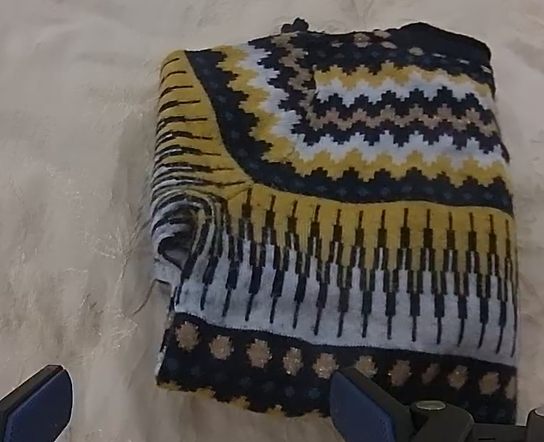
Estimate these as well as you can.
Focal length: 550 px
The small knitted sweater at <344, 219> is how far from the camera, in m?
Approx. 0.279 m.
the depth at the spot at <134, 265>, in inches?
Approx. 11.8 in.
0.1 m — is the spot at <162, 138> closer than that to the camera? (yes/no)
No.
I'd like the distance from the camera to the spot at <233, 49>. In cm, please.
Approx. 33.2 cm.
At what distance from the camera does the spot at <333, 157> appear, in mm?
Approx. 299 mm.
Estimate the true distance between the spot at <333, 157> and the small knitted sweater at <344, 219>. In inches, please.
Approx. 1.5 in.
